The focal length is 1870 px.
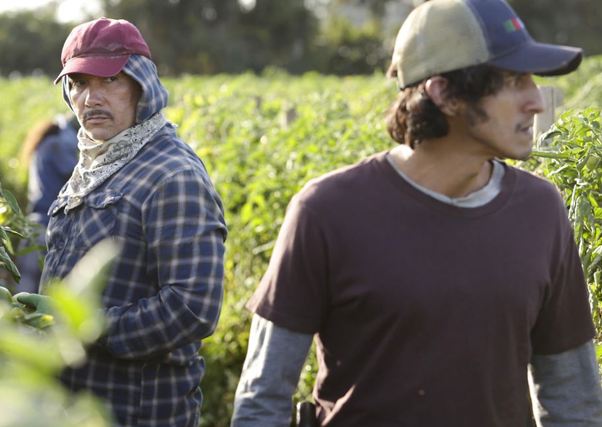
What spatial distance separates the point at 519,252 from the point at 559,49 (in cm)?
45

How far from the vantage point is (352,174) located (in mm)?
3873

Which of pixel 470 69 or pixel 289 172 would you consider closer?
pixel 470 69

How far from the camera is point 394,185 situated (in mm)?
3818

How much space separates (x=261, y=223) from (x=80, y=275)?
7.64 m

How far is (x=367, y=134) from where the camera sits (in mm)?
8602

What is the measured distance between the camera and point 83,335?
60.9 inches

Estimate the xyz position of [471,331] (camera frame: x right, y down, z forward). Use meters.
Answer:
(0.34, 0.24, 3.74)

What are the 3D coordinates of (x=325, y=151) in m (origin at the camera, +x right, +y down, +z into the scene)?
(0.11, -0.29, 8.73)

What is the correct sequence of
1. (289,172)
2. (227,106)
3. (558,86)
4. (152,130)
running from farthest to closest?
(558,86) → (227,106) → (289,172) → (152,130)

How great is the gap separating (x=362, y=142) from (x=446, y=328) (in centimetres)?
494

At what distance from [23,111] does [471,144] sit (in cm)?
2206

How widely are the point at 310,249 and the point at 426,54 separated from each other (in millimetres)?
478

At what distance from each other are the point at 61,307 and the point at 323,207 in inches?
91.6

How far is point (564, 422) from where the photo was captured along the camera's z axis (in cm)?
416

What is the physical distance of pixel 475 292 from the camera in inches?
147

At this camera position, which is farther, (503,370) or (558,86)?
(558,86)

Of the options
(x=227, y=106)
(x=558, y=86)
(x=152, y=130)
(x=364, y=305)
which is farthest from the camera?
(x=558, y=86)

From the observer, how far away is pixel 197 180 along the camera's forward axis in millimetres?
5133

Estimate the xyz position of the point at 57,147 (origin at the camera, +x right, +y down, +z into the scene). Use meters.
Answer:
(-1.55, -0.42, 11.92)

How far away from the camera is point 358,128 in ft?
30.7

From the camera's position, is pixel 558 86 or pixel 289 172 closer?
pixel 289 172

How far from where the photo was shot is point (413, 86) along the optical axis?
3.96 meters
